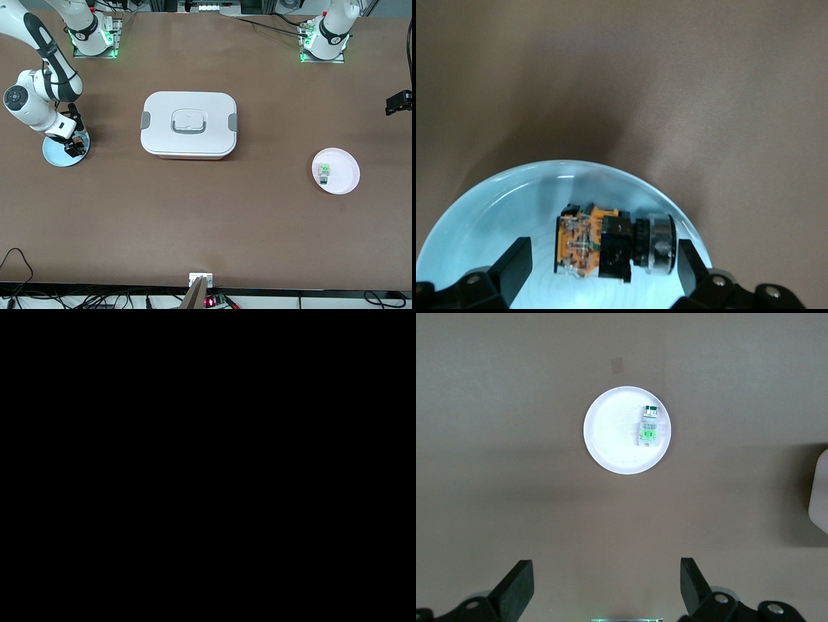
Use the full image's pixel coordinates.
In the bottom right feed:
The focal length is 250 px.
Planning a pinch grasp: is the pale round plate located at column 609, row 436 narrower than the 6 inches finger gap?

No.

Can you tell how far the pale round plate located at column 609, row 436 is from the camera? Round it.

0.54 meters.

